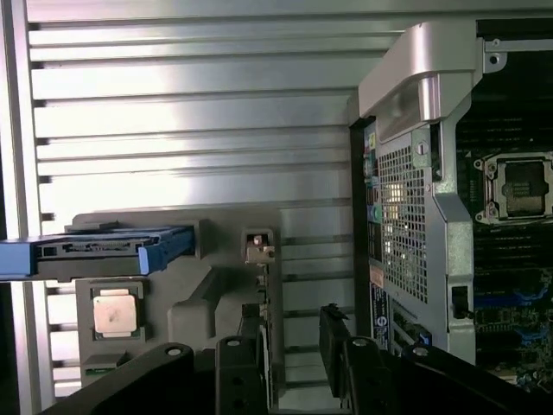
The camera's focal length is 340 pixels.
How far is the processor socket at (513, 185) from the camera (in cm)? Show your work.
Physical span ≈ 7.1 cm
Opposite edges: (513, 153), (515, 220)
Span in pixels = √((515 − 513)² + (220 − 153)²) = 67 px
Depth = focal length × physical span / span in pixels = 340 × 7.1 / 67 = 36.0 cm
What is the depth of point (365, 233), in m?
0.352
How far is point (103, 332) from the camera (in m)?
0.344
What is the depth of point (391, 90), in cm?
23.5
